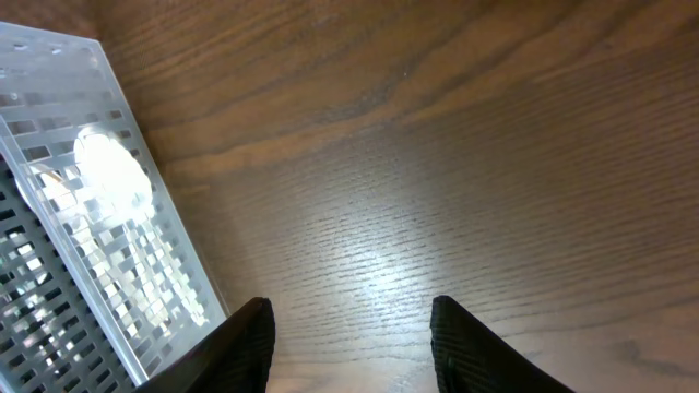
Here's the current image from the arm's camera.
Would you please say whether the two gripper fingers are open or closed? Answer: They are open.
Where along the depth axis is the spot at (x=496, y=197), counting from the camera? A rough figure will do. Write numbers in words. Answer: two hundred sixteen millimetres
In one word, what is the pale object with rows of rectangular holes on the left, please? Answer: Basket.
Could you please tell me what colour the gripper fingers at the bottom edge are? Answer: The gripper fingers are black.
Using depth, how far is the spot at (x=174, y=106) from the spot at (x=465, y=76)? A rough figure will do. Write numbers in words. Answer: one hundred eighty-eight millimetres
